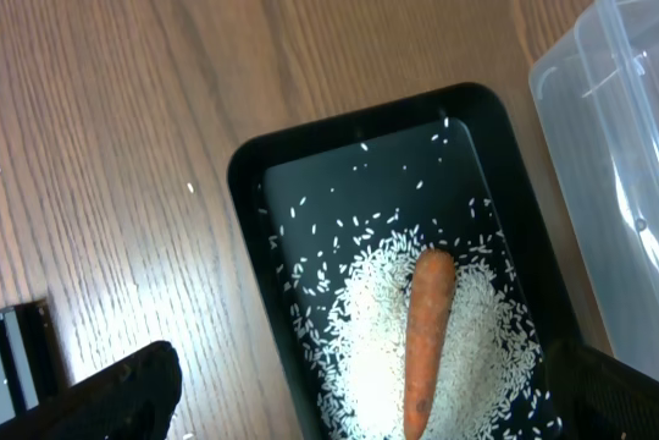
- On which side of the gripper does the carrot appear in the picture, right or left?
= right
- Quick check: if the gripper pushes 0.07 meters straight ahead, do the fingertips stop short of the carrot? (yes/no)
= yes
- Considering only straight-line distance, is the rice more than 0.34 meters from the gripper's fingertips? (yes/no)
= no
